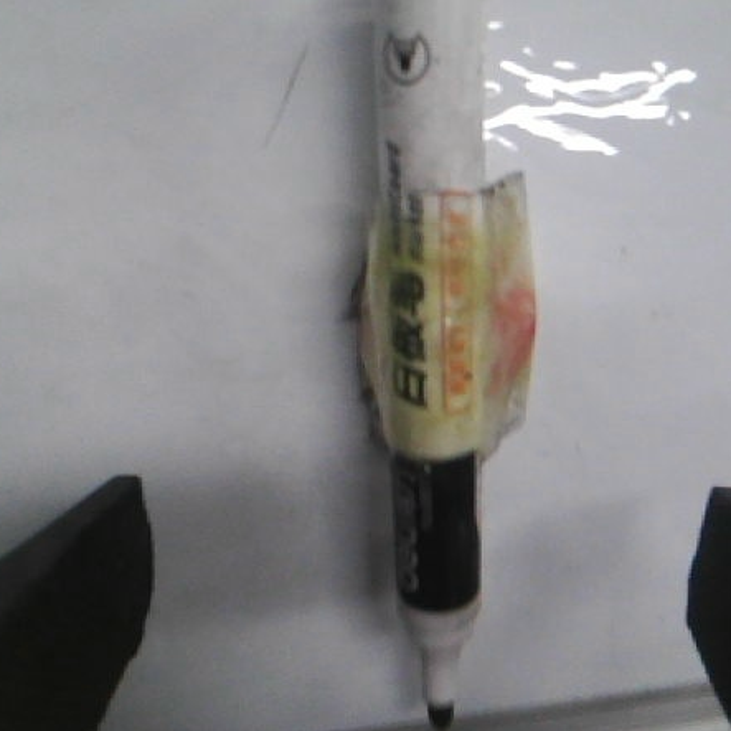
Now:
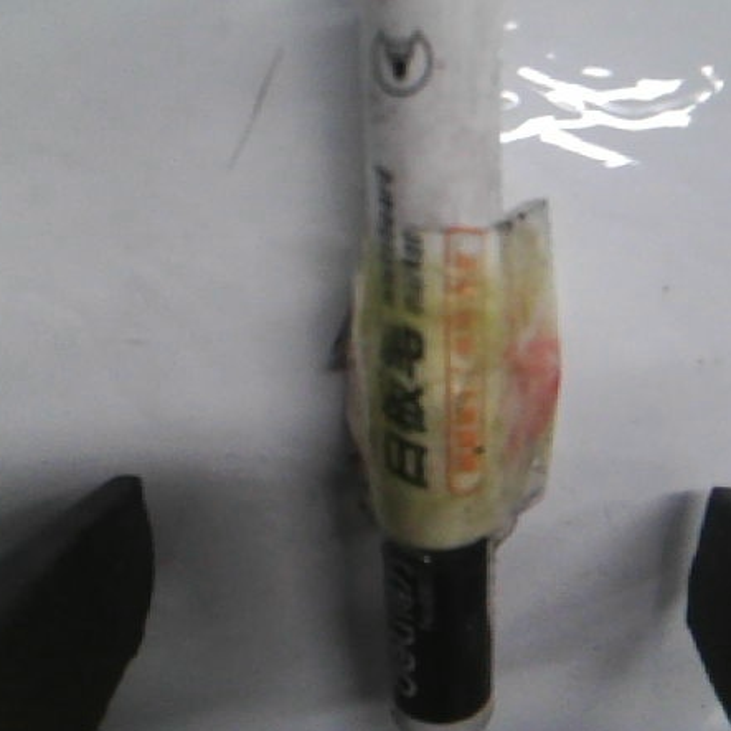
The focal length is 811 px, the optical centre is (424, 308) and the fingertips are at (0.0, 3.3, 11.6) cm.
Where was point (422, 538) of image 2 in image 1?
[423, 450]
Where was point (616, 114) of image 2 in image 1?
[581, 103]
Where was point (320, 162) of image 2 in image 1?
[340, 141]
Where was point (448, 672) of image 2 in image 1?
[444, 566]
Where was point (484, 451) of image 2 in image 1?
[472, 376]
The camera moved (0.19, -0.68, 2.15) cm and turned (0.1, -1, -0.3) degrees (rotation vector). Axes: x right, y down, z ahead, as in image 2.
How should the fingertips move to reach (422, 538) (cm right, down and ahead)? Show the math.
In image 1: (423, 450)
Lens distortion: small
Corrected for the turn = (423, 450) rotated by (-0.1, 1, 0.3) degrees = (436, 452)
Disparity in y = 452 - 538 = -86 px
Pixels from centre = 452 - 308 = 144 px
Depth = (focal length × move down - pixels from centre × move ahead) / disparity = (811 × (-0.68) - 144 × 2.15) / (-86) = (-551.48 - 309.6) / (-86) = -861.08 / (-86) = 10.0 cm
Right of the camera = (x - centre x) × depth / focal length = (422 - 424) × 10.0 / 811 = 0.0 cm
Down from the camera = (y - centre y) × depth / focal length = (538 - 308) × 10.0 / 811 = 2.8 cm
Offset = (right, down, depth) - fingertips = (0.0, 2.8, 10.0) - (0.0, 3.3, 11.6) = (0.0, -0.5, -1.6) cm
Between the fingers? maybe
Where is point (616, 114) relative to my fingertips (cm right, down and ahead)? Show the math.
In image 1: (581, 103)
Lens distortion: small
Corrected for the turn = (581, 103) rotated by (-0.1, 1, 0.3) degrees = (597, 105)
Disparity in x = 597 - 616 = -19 px
Pixels from centre = 597 - 424 = 173 px
Depth = (focal length × move right - pixels from centre × move ahead) / disparity = (811 × 0.19 - 173 × 2.15) / (-19) = (154.09 - 371.95) / (-19) = -217.86 / (-19) = 11.5 cm
Right of the camera = (x - centre x) × depth / focal length = (616 - 424) × 11.5 / 811 = 2.7 cm
Down from the camera = (y - centre y) × depth / focal length = (114 - 308) × 11.5 / 811 = -2.8 cm
Offset = (right, down, depth) - fingertips = (2.7, -2.8, 11.5) - (0.0, 3.3, 11.6) = (2.7, -6.1, -0.1) cm
Between the fingers? no
